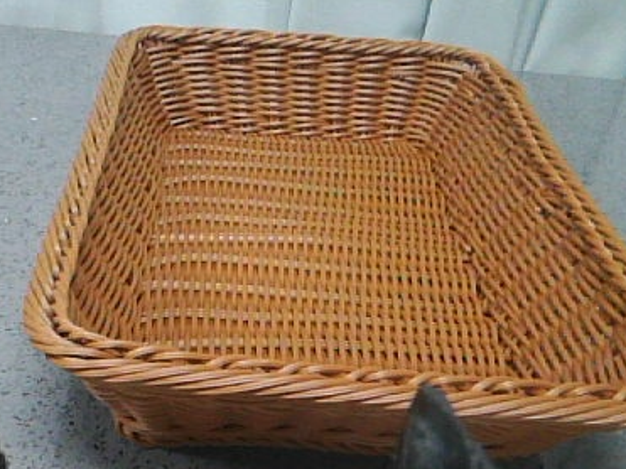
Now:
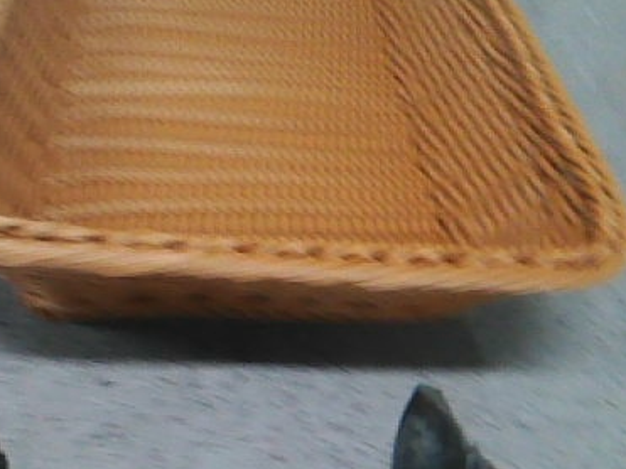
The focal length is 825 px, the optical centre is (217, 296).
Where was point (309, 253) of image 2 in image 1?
[389, 380]
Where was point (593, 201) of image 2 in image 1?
out of view
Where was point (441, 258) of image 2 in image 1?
[513, 388]
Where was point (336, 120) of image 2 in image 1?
[402, 267]
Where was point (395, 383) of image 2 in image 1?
out of view
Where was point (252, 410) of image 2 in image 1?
out of view
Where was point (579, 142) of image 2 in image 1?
out of view
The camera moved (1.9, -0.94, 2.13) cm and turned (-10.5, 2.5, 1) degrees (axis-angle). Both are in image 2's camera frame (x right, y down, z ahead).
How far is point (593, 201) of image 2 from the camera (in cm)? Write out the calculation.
In image 1: out of view, so can't triangulate
Depth: about 29.0 cm
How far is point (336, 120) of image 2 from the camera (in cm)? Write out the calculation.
In image 1: (402, 267)
Lens distortion: small
Corrected for the turn = (402, 267) rotated by (10.5, -2.5, -1) degrees = (367, 111)
Shift in x = 367 - 336 = 31 px
Pixels from centre = 367 - 217 = 150 px
Depth = (focal length * move right - pixels from centre * move ahead) / shift = (825 * 1.9 - 150 * 2.13) / 31 = (1567.5 - 319.5) / 31 = 1248 / 31 = 40.3 cm
